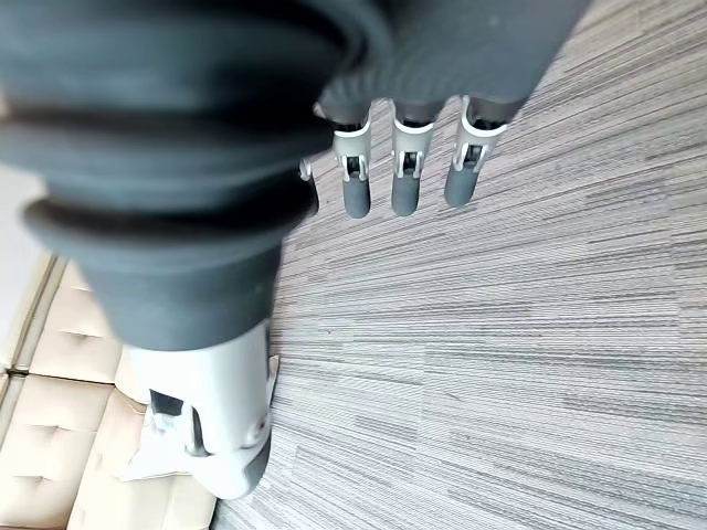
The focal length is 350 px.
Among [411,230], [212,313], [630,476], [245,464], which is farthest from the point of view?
[411,230]

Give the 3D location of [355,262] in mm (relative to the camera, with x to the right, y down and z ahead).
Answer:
(59, -65, 1120)

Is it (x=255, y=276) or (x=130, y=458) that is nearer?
(x=255, y=276)

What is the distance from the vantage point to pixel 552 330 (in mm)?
647

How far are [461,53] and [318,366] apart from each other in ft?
3.603

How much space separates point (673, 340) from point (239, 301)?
691 mm

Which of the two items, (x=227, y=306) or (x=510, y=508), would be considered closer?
(x=227, y=306)

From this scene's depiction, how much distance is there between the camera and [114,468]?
3.700ft

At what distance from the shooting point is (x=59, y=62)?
0.135 ft

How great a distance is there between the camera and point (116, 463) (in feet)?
3.706

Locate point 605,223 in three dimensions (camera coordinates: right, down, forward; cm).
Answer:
(47.7, -10.4, 62.4)

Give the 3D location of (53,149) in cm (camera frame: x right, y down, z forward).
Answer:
(-3.7, -1.8, 4.6)

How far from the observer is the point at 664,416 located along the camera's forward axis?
0.505m

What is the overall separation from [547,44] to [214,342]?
85 mm

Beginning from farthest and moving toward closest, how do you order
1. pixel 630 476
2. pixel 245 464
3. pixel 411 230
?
pixel 411 230, pixel 630 476, pixel 245 464

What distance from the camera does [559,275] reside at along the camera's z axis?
0.662m

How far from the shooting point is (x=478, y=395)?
2.350ft

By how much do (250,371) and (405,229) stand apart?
0.943 metres

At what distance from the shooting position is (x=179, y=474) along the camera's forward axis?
117.7 cm

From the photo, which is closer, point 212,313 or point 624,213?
point 212,313

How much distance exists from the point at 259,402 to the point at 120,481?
133.0 cm

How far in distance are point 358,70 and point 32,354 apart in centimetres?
198.7

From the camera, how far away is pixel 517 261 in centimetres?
72.6
